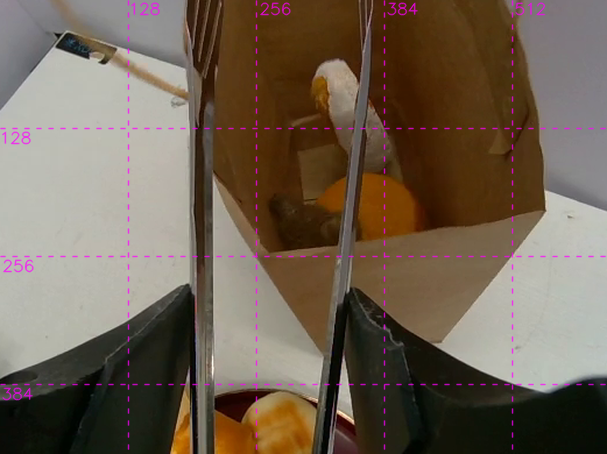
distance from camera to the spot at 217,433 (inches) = 14.7
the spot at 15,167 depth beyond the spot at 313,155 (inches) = 3.9
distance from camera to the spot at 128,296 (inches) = 20.9
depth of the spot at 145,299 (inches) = 20.7
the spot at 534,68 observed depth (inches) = 15.9
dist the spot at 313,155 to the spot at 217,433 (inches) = 12.5
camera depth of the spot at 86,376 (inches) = 2.9
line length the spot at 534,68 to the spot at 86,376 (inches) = 17.2
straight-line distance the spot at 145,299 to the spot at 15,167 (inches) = 12.0
